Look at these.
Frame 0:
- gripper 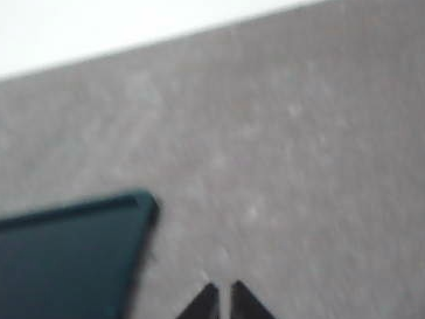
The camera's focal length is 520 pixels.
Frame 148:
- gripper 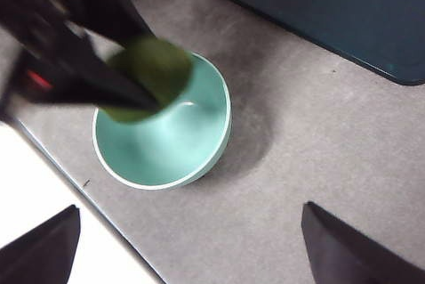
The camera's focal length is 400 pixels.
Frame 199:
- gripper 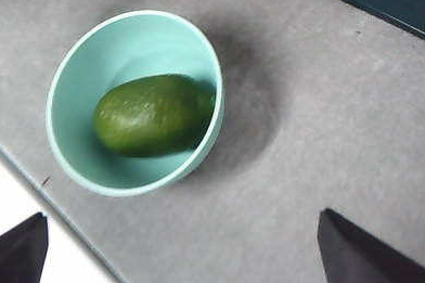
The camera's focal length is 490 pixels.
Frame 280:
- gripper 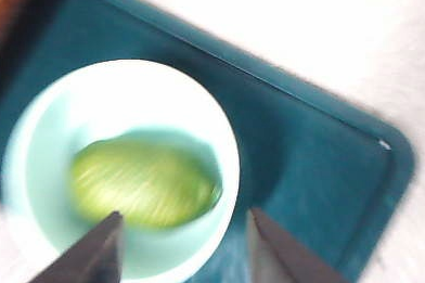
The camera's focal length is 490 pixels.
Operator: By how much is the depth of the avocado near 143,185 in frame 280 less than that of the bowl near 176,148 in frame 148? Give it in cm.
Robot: 11.4cm.
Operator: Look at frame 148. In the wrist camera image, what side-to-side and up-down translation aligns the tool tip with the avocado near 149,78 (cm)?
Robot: Left 2.7cm, up 0.6cm.
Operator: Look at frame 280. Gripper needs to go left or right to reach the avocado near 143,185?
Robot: Left.
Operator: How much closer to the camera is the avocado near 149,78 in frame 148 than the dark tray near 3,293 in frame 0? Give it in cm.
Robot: 11.2cm.
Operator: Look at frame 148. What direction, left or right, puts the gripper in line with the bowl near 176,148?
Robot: Left.
